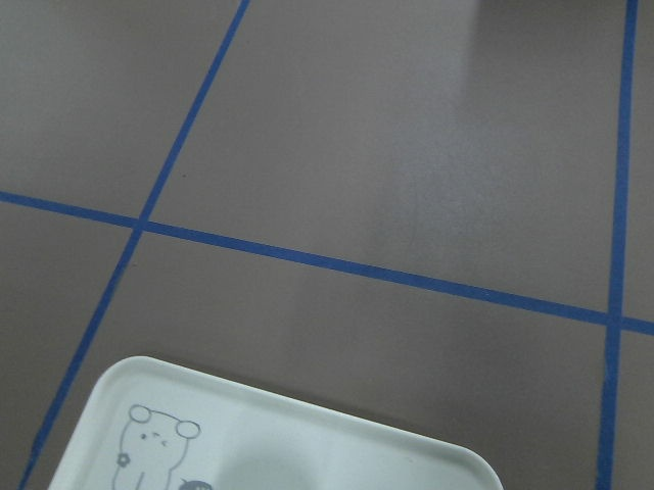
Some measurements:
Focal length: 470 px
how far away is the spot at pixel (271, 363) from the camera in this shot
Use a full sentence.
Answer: The photo places the spot at pixel (271, 363) at a depth of 36.1 cm.
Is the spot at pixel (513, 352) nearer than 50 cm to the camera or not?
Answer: Yes.
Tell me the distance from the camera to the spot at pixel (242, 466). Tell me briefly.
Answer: The spot at pixel (242, 466) sits 33.4 cm from the camera.
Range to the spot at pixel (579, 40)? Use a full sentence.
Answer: The z-distance from the camera to the spot at pixel (579, 40) is 45.0 cm.
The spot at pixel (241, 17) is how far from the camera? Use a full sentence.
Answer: The camera is separated from the spot at pixel (241, 17) by 49.0 cm.
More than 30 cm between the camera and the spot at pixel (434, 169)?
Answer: Yes.
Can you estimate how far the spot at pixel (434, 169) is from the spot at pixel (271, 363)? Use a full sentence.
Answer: distance from the spot at pixel (271, 363) to the spot at pixel (434, 169) is roughly 21.3 cm
